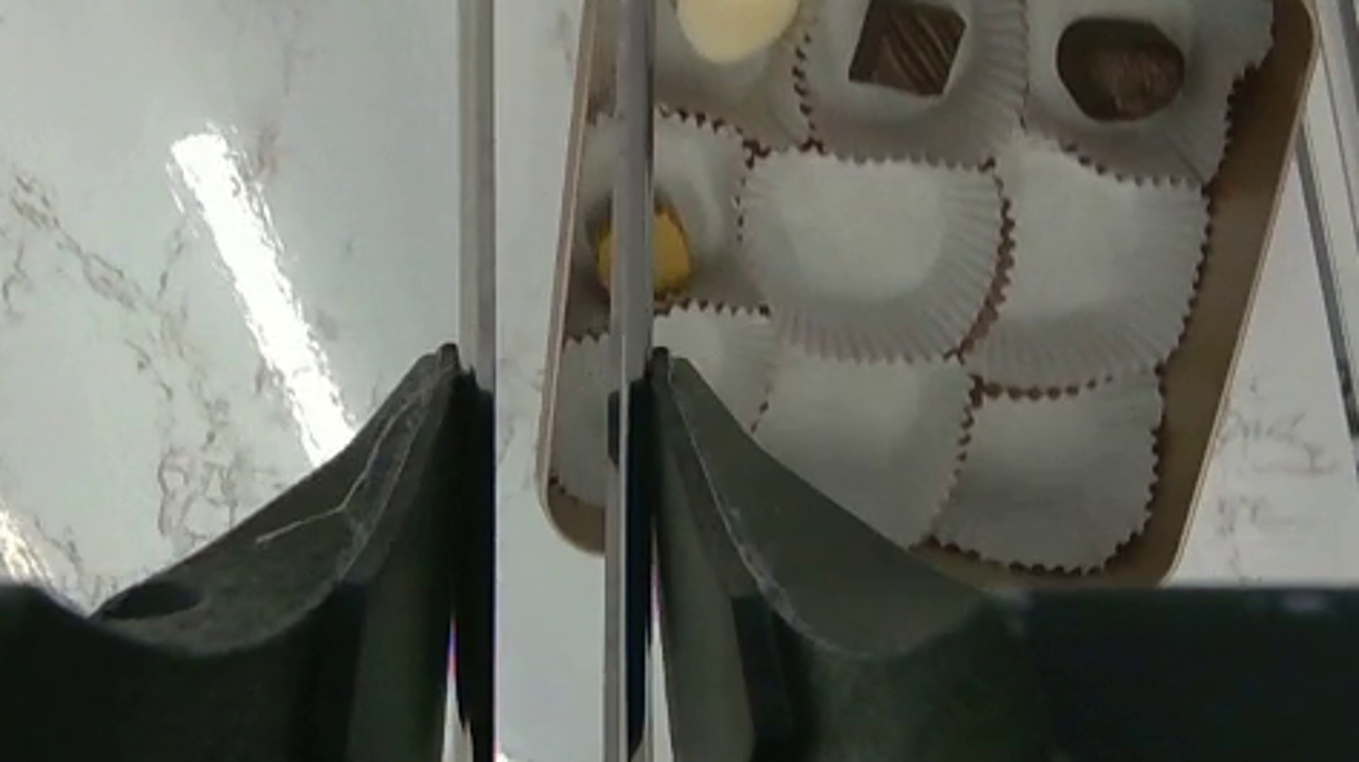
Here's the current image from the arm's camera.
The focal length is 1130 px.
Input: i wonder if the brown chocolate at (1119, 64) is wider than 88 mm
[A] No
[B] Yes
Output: A
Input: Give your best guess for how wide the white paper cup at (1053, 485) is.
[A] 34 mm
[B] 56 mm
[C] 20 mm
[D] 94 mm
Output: B
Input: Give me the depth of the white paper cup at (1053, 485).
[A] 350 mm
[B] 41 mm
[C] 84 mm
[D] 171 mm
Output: A
